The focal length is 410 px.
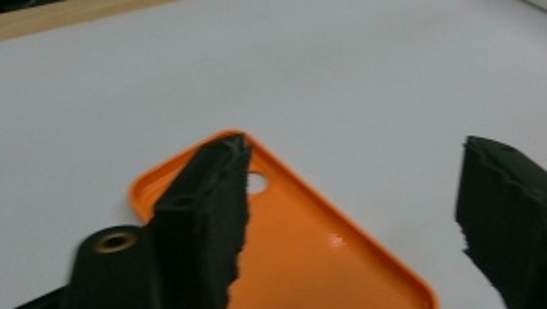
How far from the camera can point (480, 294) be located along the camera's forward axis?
0.593 ft

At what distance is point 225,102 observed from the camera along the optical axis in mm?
281

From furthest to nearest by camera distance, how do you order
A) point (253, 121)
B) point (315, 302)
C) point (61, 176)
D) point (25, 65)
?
point (25, 65) → point (253, 121) → point (61, 176) → point (315, 302)

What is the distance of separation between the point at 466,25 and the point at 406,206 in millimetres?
223

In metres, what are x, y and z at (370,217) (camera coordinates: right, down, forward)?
(0.052, 0.033, 0.213)

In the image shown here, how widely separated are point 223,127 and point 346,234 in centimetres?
10.8

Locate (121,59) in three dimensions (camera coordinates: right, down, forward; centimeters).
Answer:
(-11.4, -7.2, 32.1)

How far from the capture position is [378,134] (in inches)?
10.10

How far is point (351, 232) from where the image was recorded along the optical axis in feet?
0.662

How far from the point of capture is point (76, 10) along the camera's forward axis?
413 millimetres

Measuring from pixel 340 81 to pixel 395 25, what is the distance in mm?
103

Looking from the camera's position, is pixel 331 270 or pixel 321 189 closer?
pixel 331 270

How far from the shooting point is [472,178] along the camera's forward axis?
0.091m

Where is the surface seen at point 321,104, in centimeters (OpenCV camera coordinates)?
(3.3, -3.4, 27.8)

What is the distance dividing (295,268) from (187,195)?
127 millimetres

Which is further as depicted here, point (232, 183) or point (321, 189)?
point (321, 189)

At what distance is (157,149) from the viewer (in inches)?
9.89

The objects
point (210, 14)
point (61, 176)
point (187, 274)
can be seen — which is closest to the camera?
point (187, 274)

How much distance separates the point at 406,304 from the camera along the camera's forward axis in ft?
0.586

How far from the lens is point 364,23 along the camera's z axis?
0.355 metres

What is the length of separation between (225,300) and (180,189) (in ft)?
0.084

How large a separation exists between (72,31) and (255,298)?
0.283 meters

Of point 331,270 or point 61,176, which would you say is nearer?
point 331,270
